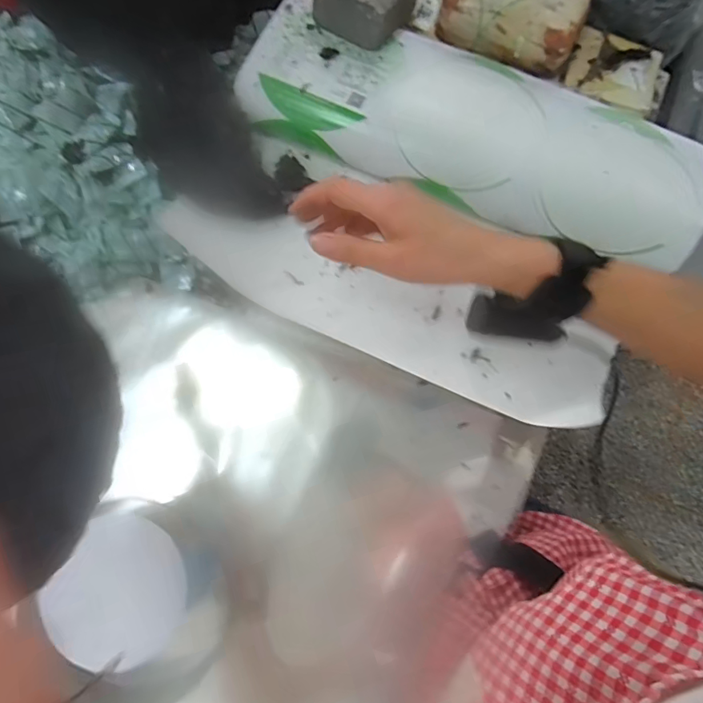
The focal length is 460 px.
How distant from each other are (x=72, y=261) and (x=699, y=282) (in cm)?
52.2

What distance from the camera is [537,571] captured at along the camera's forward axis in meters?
0.388

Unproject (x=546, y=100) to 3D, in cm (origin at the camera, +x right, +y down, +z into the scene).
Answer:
(20.4, -26.4, 49.4)

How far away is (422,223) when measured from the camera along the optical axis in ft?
0.959

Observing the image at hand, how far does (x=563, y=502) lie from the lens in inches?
43.91

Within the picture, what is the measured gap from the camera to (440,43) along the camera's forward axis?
51.5cm

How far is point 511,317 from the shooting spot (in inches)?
13.69

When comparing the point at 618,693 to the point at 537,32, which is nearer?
the point at 618,693

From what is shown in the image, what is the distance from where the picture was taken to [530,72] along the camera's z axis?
52.3 centimetres

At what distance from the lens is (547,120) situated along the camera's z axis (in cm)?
48.8

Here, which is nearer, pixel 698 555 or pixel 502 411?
pixel 502 411

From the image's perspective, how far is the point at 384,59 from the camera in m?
0.500

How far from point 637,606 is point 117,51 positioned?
23.15 inches

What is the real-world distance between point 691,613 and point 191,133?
0.528 metres

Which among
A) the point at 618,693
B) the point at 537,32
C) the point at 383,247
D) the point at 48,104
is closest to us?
the point at 618,693

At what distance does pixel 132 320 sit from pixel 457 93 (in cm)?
42.1

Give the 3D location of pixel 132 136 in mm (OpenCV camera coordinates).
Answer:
(-221, -217, 453)

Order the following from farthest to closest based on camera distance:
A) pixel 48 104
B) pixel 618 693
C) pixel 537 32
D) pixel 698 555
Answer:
pixel 698 555, pixel 537 32, pixel 48 104, pixel 618 693

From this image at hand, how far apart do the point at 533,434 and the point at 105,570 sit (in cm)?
41.8

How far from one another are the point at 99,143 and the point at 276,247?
201 mm

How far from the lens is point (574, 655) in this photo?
232 mm

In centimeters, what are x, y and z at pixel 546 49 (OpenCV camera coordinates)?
(20.6, -32.1, 50.0)

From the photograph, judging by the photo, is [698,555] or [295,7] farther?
[698,555]
